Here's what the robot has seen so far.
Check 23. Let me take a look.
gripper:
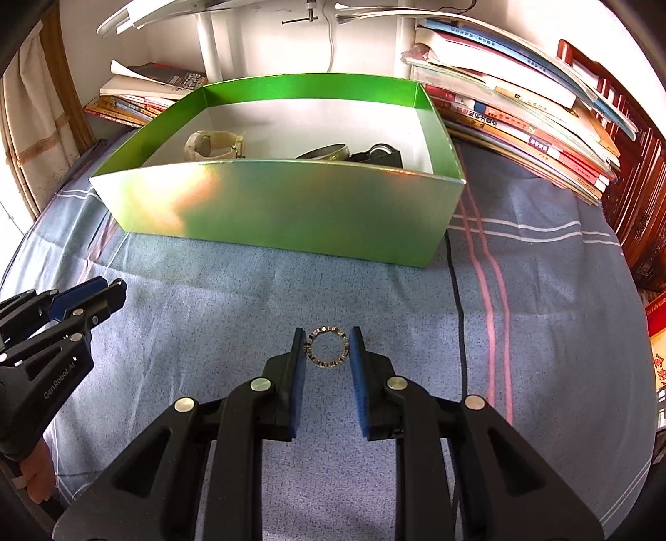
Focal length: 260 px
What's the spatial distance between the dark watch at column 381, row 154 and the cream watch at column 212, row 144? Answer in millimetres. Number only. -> 179
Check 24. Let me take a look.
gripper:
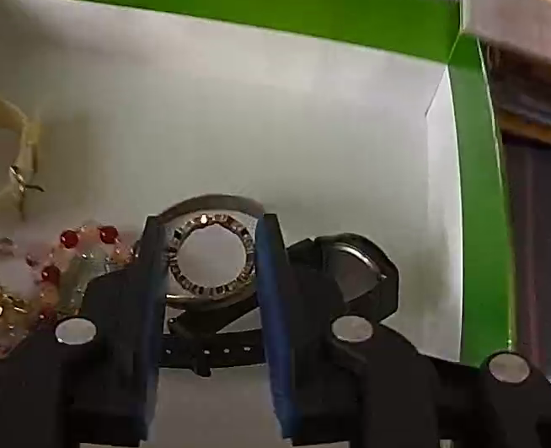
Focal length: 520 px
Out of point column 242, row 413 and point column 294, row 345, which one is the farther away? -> point column 242, row 413
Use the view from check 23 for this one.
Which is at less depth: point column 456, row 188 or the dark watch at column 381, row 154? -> point column 456, row 188
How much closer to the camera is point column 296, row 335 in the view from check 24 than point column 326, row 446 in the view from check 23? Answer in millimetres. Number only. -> 21
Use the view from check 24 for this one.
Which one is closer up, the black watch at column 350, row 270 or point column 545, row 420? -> point column 545, row 420
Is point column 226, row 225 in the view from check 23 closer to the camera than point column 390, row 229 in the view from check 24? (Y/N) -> Y
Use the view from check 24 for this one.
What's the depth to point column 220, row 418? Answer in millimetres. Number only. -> 182
